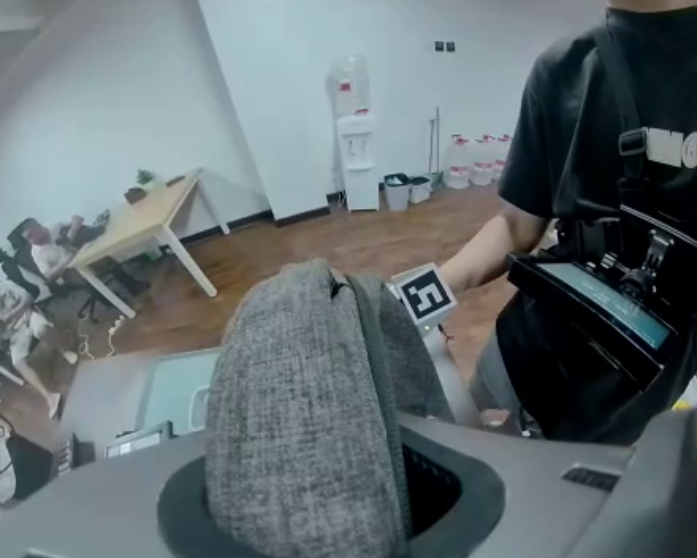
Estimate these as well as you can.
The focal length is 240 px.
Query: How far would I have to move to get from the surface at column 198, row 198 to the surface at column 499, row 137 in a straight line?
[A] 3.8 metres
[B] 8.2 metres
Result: [A]
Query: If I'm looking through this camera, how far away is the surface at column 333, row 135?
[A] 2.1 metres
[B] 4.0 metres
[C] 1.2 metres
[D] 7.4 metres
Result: [A]
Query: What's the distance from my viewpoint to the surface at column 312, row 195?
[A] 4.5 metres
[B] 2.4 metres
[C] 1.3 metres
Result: [B]
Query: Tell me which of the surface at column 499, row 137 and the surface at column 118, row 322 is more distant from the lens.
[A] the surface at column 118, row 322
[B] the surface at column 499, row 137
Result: [B]
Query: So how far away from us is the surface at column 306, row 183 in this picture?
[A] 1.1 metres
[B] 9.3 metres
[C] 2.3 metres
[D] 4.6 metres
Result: [C]
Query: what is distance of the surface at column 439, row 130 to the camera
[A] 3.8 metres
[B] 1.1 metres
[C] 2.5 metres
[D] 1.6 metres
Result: [C]
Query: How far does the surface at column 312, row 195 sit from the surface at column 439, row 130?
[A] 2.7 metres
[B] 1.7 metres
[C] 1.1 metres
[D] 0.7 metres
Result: [B]
